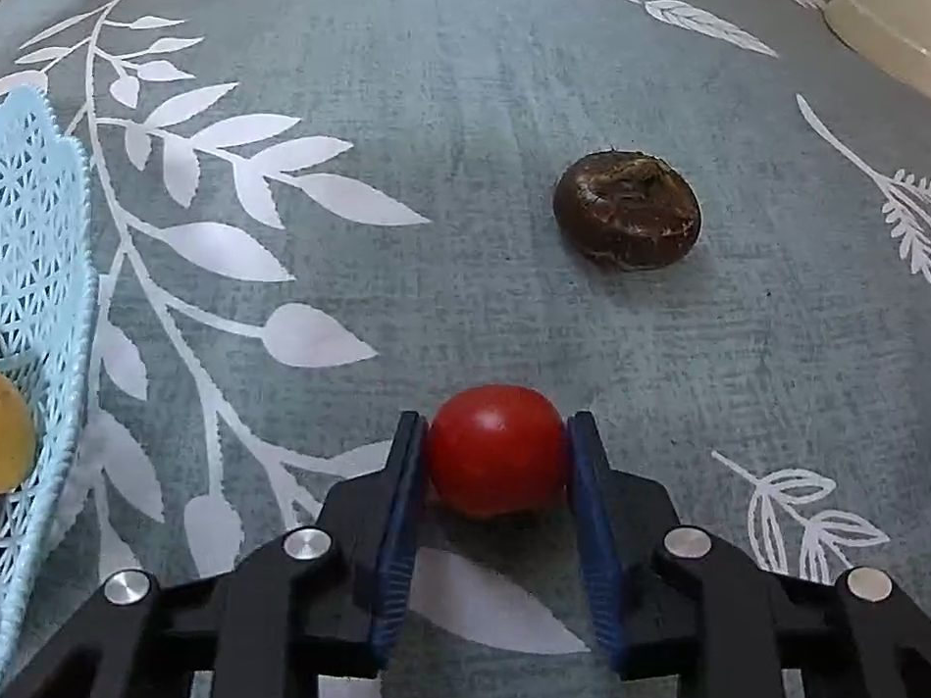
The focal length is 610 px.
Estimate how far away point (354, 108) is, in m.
0.21
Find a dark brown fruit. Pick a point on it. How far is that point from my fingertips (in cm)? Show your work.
Where the fingertips would meet: at (491, 438), depth ~ 13.1 cm
Dark brown fruit: at (625, 221), depth ~ 16.1 cm
Forward = object depth - fingertip depth = 16.1 - 13.1 = 3.0 cm
Right of the fingertips ~ 3.6 cm
Down from the fingertips ~ -5.1 cm
Straight-line distance = sqrt(forward**2 + right**2 + down**2) = sqrt(3.0**2 + 3.6**2 + (-5.1)**2) = 6.9 cm
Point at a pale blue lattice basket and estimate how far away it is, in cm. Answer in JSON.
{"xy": [7, 186], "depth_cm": 12.4}
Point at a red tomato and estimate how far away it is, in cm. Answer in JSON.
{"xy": [495, 449], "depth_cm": 10.8}
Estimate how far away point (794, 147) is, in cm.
22.5
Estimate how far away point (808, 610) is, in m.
0.07
